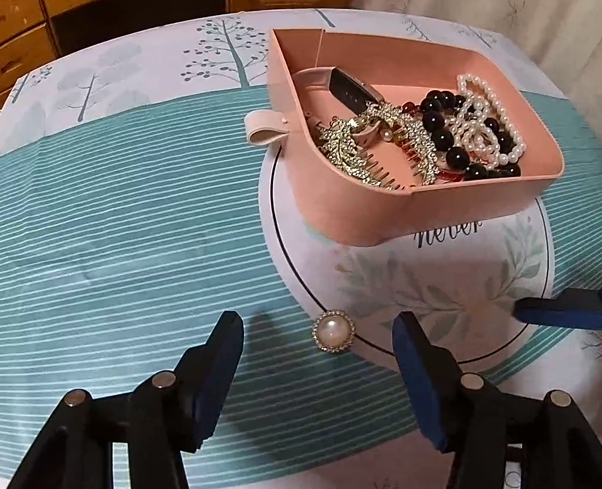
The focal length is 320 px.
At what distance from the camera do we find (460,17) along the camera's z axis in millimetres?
447

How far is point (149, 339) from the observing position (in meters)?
0.130

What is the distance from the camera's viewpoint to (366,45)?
0.181 meters

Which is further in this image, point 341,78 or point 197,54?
point 197,54

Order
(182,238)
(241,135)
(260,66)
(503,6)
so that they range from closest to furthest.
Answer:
(182,238)
(241,135)
(260,66)
(503,6)

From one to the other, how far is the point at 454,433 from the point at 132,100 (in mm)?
255

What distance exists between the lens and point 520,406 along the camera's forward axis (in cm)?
6.3

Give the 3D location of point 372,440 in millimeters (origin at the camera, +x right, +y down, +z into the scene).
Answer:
(31, 87, 120)

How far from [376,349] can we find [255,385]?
0.187 feet

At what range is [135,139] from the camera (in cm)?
17.6

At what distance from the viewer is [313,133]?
161 mm

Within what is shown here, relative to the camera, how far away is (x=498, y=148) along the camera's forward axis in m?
0.181

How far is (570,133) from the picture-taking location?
247 millimetres

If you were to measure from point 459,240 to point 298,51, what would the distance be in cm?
15.4

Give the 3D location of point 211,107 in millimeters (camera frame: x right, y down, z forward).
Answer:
(-60, -90, 192)

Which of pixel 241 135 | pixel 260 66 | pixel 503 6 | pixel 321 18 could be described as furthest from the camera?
pixel 503 6

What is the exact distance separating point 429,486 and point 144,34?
40.1 centimetres

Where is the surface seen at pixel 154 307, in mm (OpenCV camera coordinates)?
(-68, 29, 136)

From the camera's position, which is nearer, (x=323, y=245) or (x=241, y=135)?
(x=323, y=245)

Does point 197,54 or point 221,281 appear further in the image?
point 197,54

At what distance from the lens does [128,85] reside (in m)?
0.198

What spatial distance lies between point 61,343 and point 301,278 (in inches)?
5.05

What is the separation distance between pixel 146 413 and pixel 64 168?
17.7 centimetres
